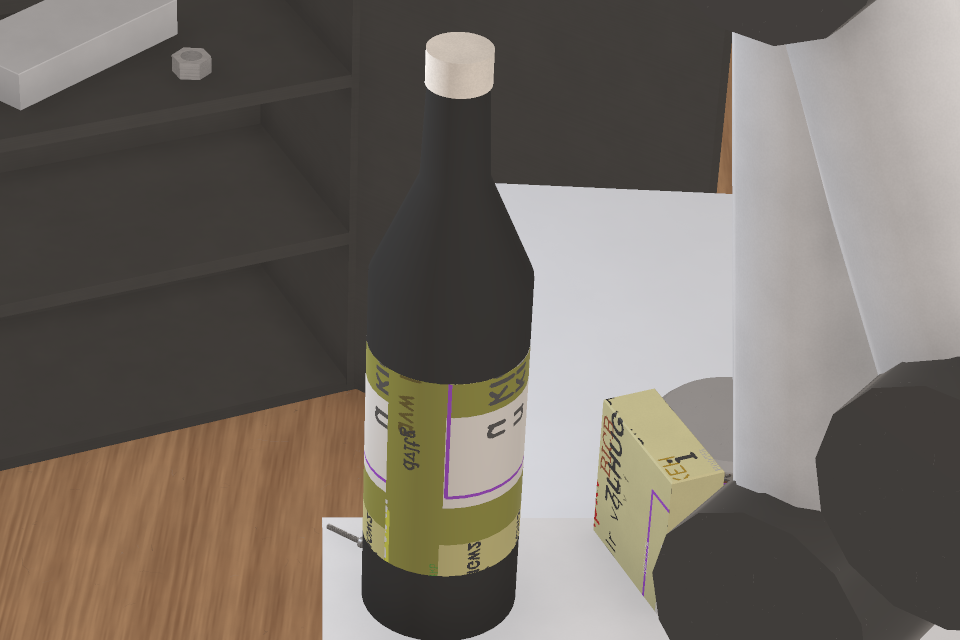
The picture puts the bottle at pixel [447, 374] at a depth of 1.24 m.
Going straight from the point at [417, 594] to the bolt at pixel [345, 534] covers 0.09 m.
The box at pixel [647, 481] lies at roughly 1.33 m from the camera.
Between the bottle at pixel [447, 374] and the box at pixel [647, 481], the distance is 0.14 m.
